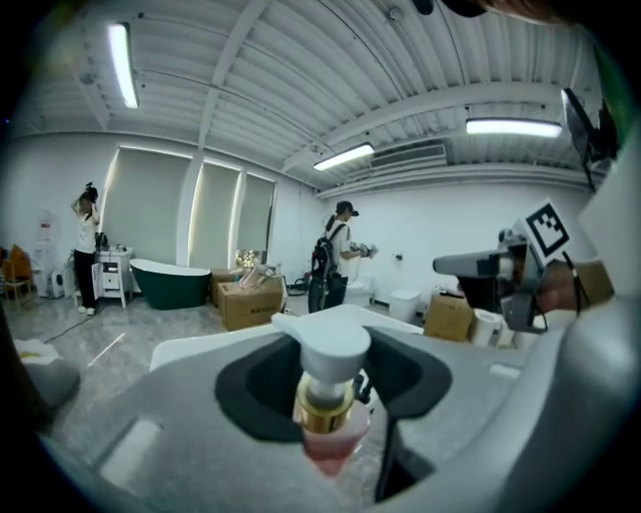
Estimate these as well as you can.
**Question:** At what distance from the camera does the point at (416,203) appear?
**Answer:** Approximately 292.2 centimeters.

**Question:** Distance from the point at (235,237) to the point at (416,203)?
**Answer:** Approximately 387.8 centimeters.

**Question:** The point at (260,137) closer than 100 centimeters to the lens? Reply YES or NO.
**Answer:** NO.

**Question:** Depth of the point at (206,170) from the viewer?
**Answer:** Approximately 227.9 centimeters.

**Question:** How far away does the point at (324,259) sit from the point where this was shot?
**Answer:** Approximately 158.9 centimeters.

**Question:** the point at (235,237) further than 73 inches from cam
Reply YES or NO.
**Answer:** YES.

